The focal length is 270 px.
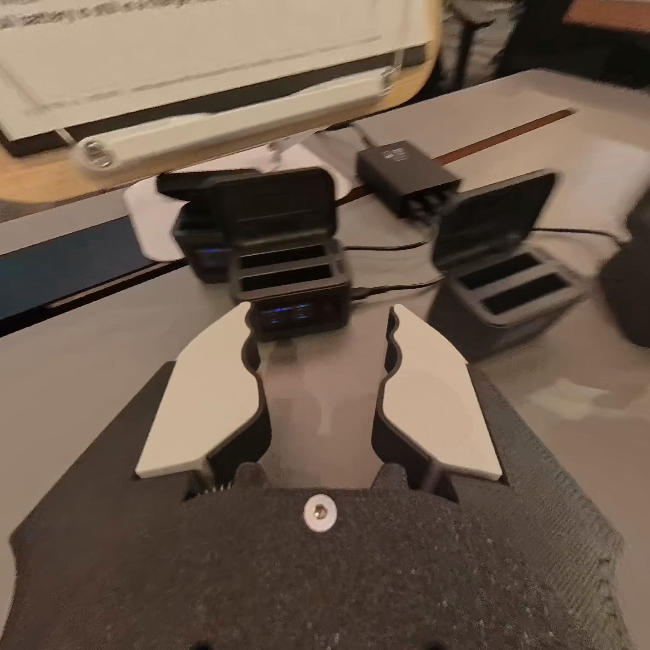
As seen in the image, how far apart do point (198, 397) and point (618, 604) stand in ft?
0.634

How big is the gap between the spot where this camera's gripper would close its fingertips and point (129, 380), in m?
0.145

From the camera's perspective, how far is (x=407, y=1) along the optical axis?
196 mm

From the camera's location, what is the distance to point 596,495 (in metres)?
0.139

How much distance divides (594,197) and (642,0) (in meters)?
0.434

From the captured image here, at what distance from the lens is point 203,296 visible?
0.225 metres

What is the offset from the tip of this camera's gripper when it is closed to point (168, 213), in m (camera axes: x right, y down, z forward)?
(-0.164, -0.109, 0.144)

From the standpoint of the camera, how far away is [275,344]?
0.197 meters

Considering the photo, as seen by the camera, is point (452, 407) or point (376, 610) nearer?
point (376, 610)

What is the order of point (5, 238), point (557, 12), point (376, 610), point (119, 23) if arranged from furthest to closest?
1. point (557, 12)
2. point (5, 238)
3. point (119, 23)
4. point (376, 610)

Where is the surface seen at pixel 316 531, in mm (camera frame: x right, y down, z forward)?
(-2, 36, 47)

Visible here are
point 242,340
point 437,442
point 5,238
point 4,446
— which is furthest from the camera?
point 5,238

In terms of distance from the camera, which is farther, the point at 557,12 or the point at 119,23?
the point at 557,12

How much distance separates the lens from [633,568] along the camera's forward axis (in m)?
0.122

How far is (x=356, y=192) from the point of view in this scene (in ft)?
1.020

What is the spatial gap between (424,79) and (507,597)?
312mm

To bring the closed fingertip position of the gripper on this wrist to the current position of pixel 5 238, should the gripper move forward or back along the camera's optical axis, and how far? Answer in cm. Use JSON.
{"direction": "forward", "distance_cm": 13.4}

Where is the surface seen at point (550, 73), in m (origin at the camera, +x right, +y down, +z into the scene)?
(0.431, -0.482, 0.522)

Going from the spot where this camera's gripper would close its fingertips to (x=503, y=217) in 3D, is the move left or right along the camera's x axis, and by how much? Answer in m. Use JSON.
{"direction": "right", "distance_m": 0.106}

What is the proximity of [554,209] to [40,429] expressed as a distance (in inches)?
18.08

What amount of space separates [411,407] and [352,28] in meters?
0.249

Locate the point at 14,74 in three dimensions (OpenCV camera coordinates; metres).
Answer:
(-0.145, -0.117, 0.128)

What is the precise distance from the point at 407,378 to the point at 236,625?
0.064 metres

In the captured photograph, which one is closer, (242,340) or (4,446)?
(242,340)

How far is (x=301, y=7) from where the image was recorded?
16.8 cm

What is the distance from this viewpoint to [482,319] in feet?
0.472

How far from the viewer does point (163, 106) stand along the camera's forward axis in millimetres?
154
